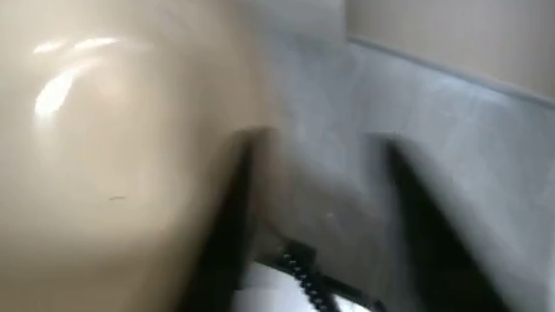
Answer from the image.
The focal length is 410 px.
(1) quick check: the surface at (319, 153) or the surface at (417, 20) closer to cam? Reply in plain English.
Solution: It looks like the surface at (417, 20) is nearer.
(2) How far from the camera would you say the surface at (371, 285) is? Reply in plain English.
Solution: About 65.8 centimetres.
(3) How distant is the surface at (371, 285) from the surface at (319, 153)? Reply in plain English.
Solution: Roughly 23.3 centimetres in a straight line.
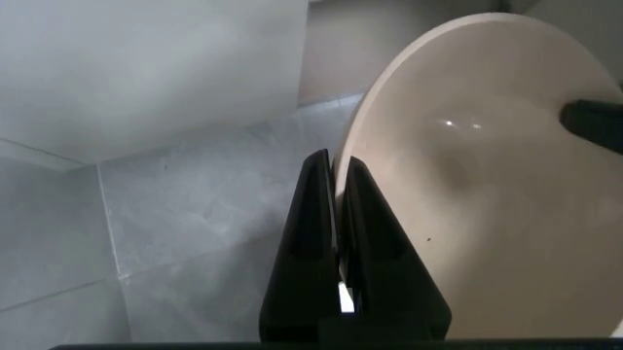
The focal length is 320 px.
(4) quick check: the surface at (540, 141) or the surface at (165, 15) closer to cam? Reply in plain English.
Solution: It looks like the surface at (540, 141) is nearer.
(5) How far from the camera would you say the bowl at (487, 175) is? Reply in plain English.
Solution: About 16.5 centimetres.
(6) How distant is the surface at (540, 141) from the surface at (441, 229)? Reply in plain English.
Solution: Roughly 6.4 centimetres in a straight line.
